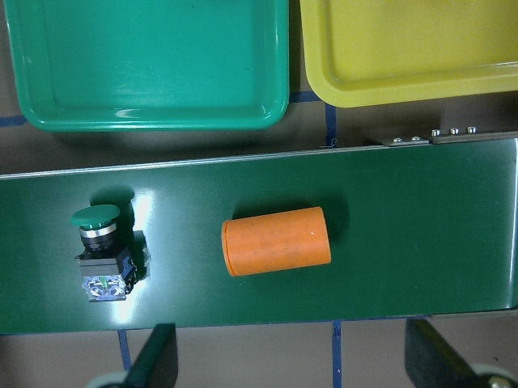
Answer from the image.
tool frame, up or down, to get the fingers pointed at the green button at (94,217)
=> up
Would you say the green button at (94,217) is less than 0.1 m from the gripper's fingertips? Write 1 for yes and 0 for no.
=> 0
